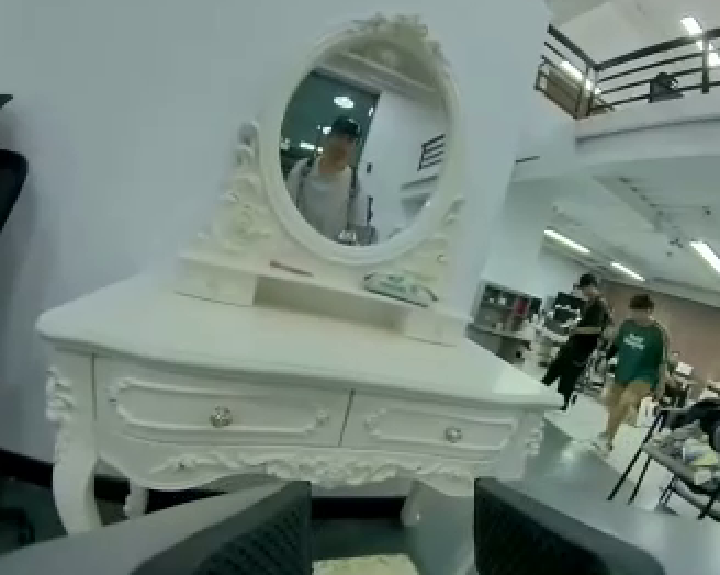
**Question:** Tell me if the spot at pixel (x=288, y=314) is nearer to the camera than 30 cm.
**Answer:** no

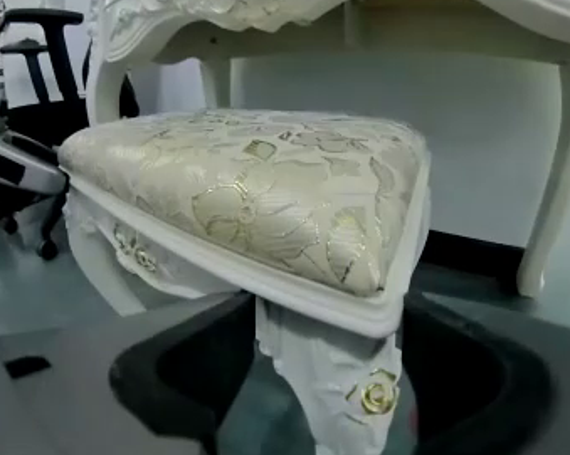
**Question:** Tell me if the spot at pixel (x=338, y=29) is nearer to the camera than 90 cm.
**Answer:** yes

